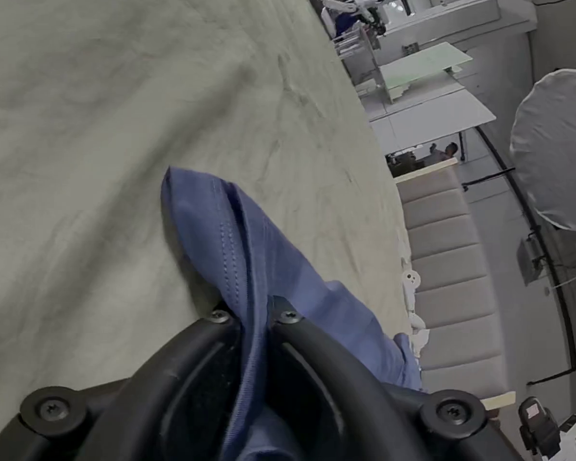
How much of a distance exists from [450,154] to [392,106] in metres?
1.74

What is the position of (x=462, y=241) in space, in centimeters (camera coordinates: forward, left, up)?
(106.4, -76.3, -7.9)

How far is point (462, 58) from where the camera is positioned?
3024mm

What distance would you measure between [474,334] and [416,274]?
38.1cm

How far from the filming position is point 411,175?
54.94 inches

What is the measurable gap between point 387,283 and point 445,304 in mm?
631

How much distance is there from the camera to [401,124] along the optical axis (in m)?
3.13

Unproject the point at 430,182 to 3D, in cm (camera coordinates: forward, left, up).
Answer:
(130.5, -74.7, 22.0)

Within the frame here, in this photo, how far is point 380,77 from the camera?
11.918 ft

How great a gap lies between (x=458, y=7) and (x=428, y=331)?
21.592ft

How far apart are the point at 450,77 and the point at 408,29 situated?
2205 millimetres

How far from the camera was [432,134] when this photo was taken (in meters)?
2.70

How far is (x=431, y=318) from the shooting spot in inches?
38.72

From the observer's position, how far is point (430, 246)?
44.85 inches

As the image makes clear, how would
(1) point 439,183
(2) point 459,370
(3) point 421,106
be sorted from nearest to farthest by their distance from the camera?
(2) point 459,370
(1) point 439,183
(3) point 421,106

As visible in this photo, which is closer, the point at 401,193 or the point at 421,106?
the point at 401,193

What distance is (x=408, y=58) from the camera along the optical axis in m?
3.73

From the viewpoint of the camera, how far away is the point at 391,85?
3475 mm

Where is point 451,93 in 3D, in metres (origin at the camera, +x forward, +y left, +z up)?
(2.994, -2.294, 1.716)

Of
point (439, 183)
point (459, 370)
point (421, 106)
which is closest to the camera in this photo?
point (459, 370)

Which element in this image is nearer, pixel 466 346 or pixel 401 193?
pixel 466 346

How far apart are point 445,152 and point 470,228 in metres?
4.24
